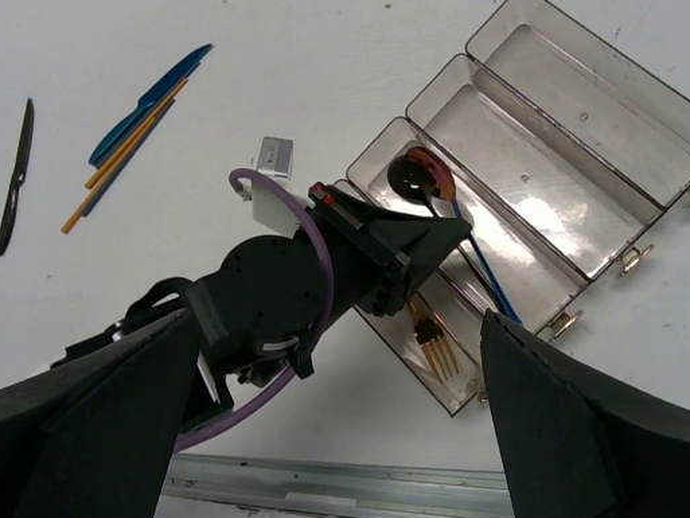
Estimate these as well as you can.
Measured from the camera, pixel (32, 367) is sixty-eight centimetres away.
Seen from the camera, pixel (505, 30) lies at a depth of fifty-two centimetres.
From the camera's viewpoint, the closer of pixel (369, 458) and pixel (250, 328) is pixel (250, 328).
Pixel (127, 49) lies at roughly sixty-nine centimetres from the camera.
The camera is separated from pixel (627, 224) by forty-seven centimetres.
